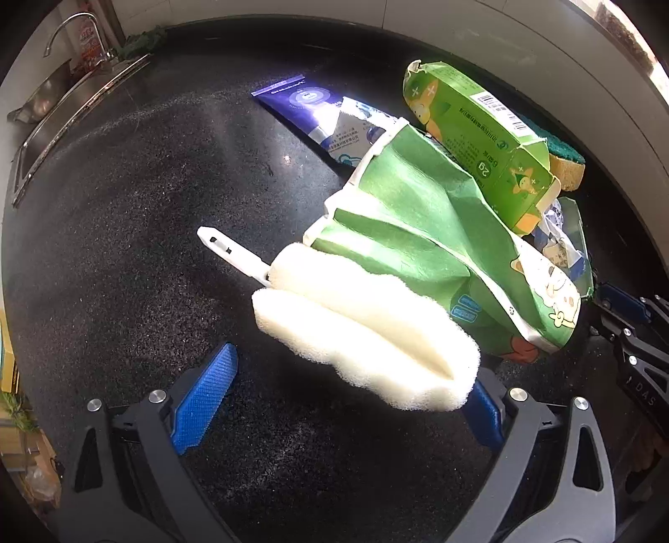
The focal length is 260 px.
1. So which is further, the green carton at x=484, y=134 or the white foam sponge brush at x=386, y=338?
The green carton is further away.
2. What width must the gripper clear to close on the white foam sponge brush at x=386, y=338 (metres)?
0.034 metres wide.
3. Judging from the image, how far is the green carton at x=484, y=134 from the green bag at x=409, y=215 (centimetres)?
Roughly 6.8 centimetres in a straight line.
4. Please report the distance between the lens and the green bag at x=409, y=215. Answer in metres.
Roughly 0.098 metres.
